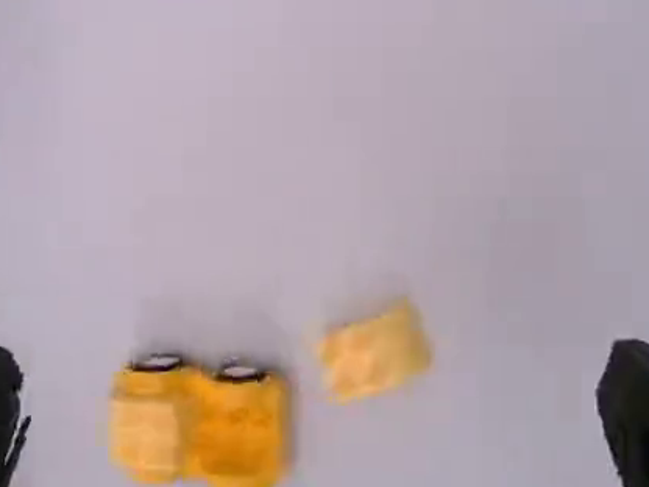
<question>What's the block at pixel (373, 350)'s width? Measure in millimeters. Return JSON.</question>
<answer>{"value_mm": 36}</answer>
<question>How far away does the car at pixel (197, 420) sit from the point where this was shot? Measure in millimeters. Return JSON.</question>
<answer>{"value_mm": 303}</answer>
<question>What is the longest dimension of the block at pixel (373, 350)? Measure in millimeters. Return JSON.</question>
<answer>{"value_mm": 53}</answer>
